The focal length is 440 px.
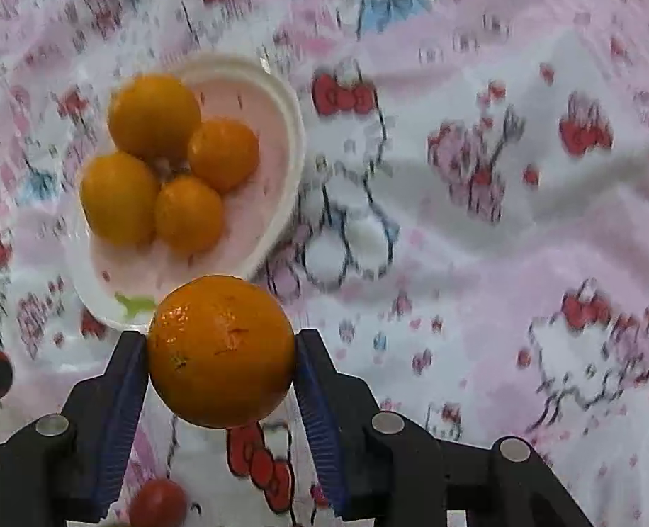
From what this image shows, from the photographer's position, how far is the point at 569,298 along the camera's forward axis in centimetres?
17.7

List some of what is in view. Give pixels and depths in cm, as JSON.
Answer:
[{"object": "small red tomato", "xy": [159, 506], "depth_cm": 20.1}, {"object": "plate", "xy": [286, 187], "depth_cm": 23.0}]

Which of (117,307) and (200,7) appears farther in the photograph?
(200,7)

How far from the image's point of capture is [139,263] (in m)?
0.280

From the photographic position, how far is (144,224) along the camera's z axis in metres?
0.262

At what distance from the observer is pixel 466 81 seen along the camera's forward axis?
0.208 m

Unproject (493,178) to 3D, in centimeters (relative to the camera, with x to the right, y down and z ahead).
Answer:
(8.3, -3.9, 19.8)

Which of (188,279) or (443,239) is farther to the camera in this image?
(188,279)

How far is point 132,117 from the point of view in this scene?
25.3cm

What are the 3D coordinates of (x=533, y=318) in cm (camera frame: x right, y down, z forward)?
(9.6, 2.5, 18.1)

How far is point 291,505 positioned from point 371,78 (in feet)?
0.760

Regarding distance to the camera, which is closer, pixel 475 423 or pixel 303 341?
pixel 303 341

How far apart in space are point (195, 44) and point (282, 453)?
0.303m

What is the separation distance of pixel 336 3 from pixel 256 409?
0.268 meters

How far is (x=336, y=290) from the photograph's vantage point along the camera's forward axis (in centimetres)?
21.8

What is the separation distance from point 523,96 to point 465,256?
8.4 cm

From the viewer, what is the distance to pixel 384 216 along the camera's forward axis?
21.7 centimetres

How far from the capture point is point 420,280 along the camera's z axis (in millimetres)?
208
